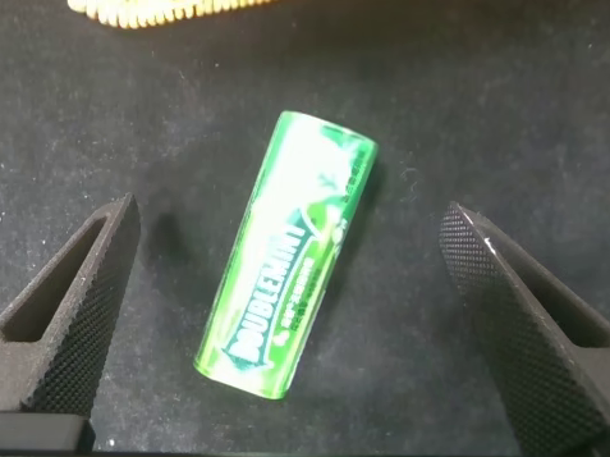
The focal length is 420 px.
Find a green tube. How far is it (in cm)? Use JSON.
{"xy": [319, 160], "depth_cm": 11.4}
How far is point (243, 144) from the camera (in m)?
0.133
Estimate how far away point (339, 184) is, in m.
0.115
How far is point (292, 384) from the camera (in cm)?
13.8
